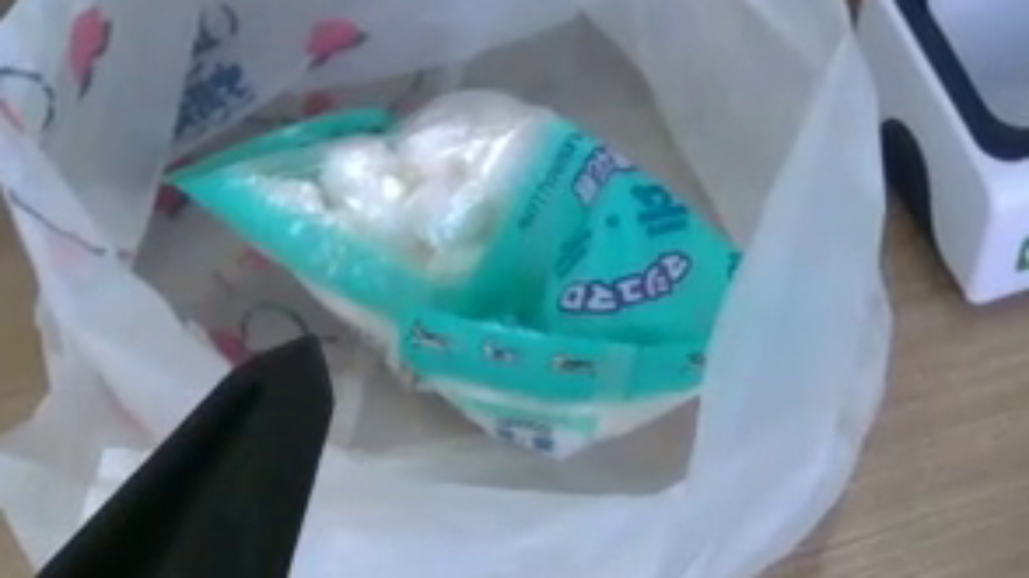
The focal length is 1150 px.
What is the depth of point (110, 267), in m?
0.307
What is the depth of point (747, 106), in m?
0.377
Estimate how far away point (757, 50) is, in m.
0.360
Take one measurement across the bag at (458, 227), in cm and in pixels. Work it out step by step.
Physical span ≈ 23.0 cm
Endpoints: (24, 250), (881, 206)
Span in the image = √((881 - 24)² + (250 - 206)²) = 858 px
